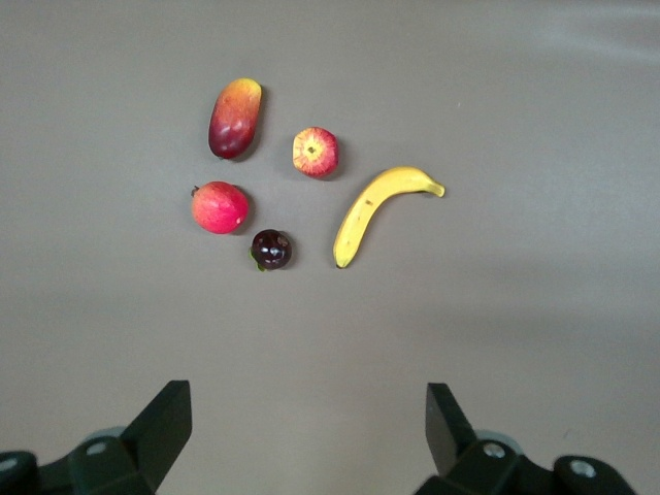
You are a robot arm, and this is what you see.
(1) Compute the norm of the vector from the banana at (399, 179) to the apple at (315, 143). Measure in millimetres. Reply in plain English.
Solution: About 130 millimeters.
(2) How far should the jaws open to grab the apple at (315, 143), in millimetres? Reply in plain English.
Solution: Roughly 61 millimeters.
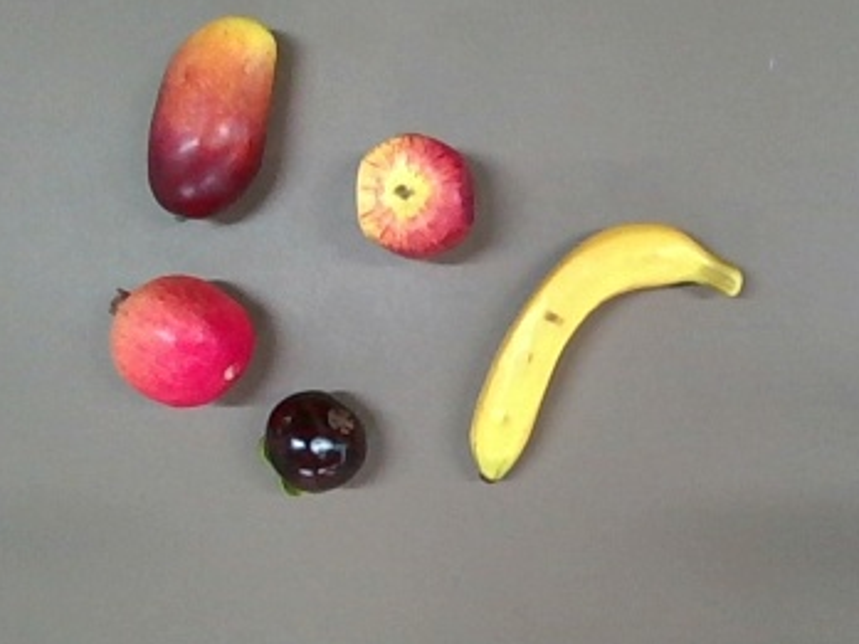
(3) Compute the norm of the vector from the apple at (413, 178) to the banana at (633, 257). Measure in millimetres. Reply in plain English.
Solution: About 131 millimeters.
